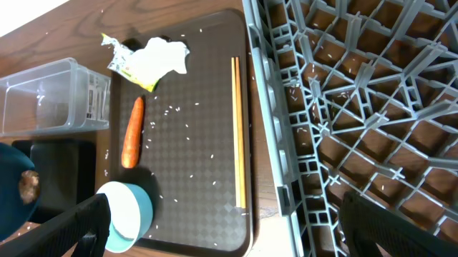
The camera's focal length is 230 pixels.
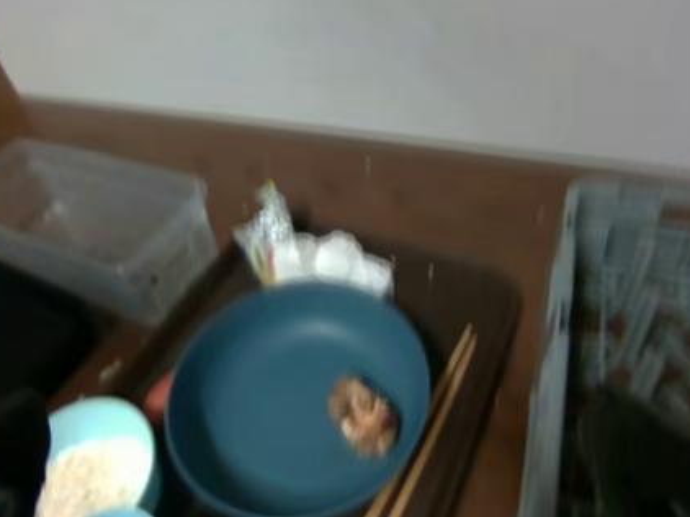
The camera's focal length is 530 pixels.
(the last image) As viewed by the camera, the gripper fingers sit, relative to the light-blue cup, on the right.
